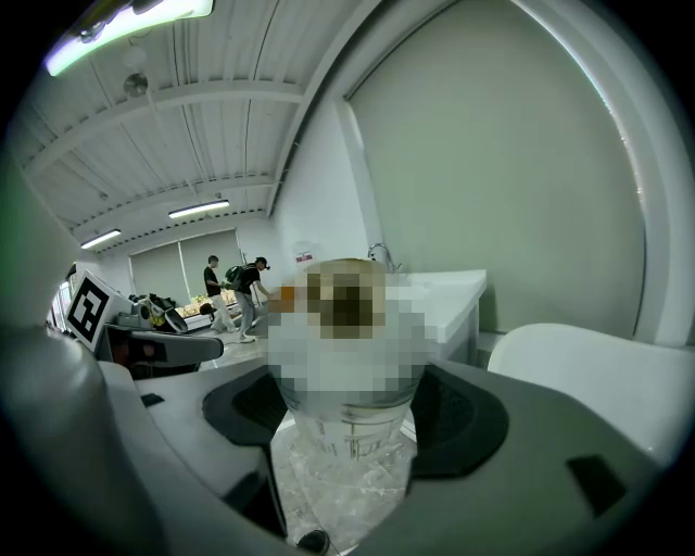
- the depth at the point at (247,173)?
(A) 16.8 feet
(B) 8.5 feet
(C) 6.1 feet
(D) 11.9 feet
- (B)
- What's the straight distance from the point at (238,199) over to the point at (344,224)?
(A) 12.1 feet
(B) 24.9 feet
- (A)
- Tell me which of the point at (344,224) and the point at (463,274) is more distant from the lens.
(A) the point at (344,224)
(B) the point at (463,274)
- (A)
- When you look at this photo, can you tell me which of the two, the point at (365,178) or the point at (238,199), is positioned farther away from the camera that took it?
(A) the point at (365,178)
(B) the point at (238,199)
- (B)
- Where along the depth axis is the point at (286,177), counting from the camera?
(A) 6.3 feet
(B) 9.3 feet
(C) 13.7 feet
(D) 20.4 feet
- (B)
- Between the point at (247,173) and the point at (219,174), what's the distance?
(A) 1.7 feet
(B) 2.6 feet
- (A)
- I'm checking: the point at (219,174) further than 4 feet from the camera?
(A) Yes
(B) No
- (A)
